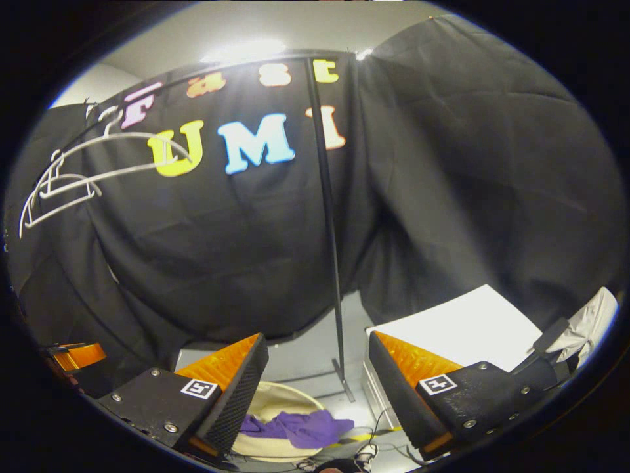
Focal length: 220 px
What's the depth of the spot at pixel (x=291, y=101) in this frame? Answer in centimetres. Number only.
94.1

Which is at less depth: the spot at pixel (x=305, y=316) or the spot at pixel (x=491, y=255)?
spot at pixel (x=491, y=255)

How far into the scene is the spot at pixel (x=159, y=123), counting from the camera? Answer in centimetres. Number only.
73.7

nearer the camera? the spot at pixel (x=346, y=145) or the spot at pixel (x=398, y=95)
spot at pixel (x=398, y=95)

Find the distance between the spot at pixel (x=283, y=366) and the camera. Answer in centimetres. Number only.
98.7

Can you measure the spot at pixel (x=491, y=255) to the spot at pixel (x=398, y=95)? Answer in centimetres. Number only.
96.6

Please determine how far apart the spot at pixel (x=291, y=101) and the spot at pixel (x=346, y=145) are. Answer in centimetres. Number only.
44.3

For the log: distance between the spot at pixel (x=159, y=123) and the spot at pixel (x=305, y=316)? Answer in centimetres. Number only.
166.1

